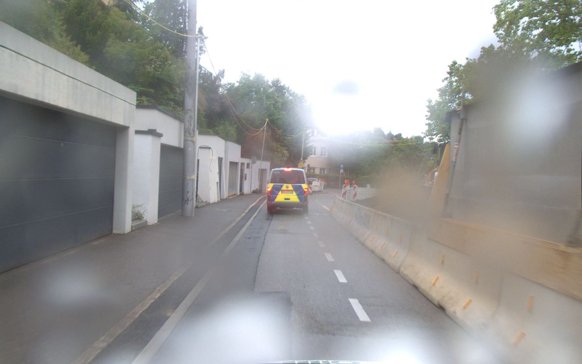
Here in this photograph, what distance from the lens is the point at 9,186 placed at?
266 inches

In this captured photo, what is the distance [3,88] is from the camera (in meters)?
5.98

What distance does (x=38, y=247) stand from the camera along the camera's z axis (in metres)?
7.66

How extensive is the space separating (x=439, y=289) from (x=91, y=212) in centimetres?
687

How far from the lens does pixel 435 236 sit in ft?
23.5

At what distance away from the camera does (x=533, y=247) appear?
14.2 feet

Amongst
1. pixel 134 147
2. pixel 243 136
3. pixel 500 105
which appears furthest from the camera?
pixel 243 136

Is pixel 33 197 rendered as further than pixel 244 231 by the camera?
No

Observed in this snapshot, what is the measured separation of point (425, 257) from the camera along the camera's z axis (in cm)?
751

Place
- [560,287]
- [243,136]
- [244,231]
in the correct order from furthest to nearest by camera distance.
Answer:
[243,136] > [244,231] > [560,287]

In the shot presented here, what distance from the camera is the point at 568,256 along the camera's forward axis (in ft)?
12.4

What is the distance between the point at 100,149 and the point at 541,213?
8.28m

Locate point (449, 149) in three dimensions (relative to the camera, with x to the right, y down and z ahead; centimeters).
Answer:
(239, -45, 760)

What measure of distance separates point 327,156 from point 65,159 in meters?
69.1

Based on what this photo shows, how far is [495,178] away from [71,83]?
6509 millimetres

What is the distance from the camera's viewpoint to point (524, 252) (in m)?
4.53

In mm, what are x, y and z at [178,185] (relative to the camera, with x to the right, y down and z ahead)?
(-4369, 242, 18312)

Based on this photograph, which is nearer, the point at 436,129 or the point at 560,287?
the point at 560,287

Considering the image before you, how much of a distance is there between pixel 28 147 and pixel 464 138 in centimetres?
645

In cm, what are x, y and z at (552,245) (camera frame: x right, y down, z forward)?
(211, 52, 402)

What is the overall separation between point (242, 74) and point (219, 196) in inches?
1005

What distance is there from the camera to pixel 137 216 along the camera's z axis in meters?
12.6

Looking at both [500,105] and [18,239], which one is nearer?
[500,105]
